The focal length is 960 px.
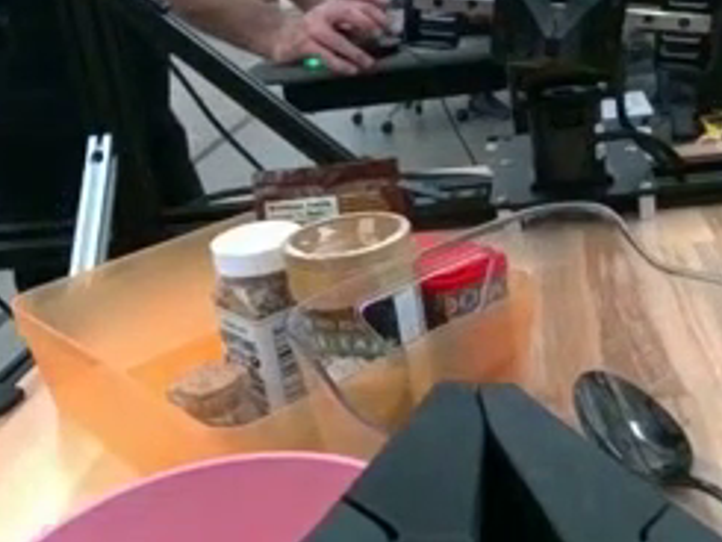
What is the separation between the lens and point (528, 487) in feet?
0.259

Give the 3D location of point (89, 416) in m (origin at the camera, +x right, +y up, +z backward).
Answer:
(-0.145, -0.078, -0.515)

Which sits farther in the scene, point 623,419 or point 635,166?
point 635,166

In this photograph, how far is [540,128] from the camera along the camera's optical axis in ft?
2.405

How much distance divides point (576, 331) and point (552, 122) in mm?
227

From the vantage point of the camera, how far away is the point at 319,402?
40.4 centimetres

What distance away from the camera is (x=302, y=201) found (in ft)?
2.165

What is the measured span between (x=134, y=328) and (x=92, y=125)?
0.809ft

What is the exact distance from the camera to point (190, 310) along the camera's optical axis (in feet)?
2.060

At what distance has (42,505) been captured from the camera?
0.468m

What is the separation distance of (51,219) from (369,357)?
0.616 metres

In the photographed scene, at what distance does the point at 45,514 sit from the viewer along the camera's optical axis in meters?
0.462

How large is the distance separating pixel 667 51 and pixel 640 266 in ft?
0.469

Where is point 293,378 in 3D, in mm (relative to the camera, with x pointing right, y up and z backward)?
(-32, -51, -453)

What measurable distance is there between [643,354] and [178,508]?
288mm

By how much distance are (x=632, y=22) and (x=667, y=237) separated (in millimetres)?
167

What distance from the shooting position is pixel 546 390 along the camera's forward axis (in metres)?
0.500

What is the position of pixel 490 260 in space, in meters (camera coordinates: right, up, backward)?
(0.064, 0.005, -0.470)

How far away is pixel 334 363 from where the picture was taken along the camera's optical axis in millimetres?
409
